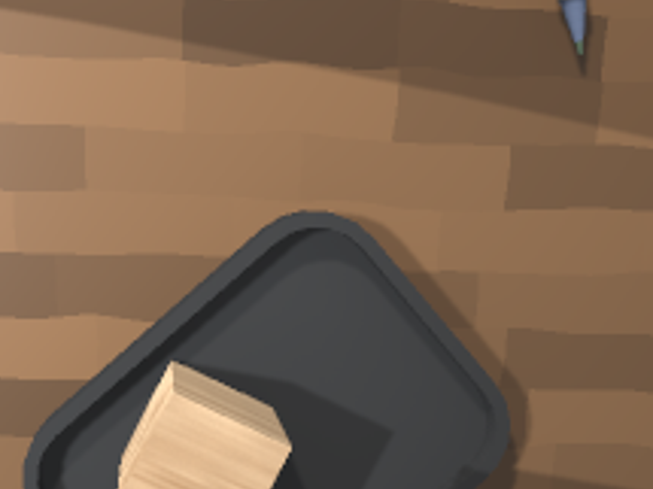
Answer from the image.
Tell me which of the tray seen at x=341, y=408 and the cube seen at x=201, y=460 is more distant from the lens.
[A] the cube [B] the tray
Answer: B
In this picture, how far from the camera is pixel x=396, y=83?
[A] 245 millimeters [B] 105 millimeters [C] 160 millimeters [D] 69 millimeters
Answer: A
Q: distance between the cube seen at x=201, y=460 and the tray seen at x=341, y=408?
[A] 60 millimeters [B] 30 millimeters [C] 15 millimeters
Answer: A
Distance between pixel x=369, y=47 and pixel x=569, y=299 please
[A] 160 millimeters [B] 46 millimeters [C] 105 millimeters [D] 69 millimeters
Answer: C
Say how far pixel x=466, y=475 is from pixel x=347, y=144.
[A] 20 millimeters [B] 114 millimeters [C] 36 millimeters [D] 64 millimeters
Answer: B
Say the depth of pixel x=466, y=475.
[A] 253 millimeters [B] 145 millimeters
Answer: A
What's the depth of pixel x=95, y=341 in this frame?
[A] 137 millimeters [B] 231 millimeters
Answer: B
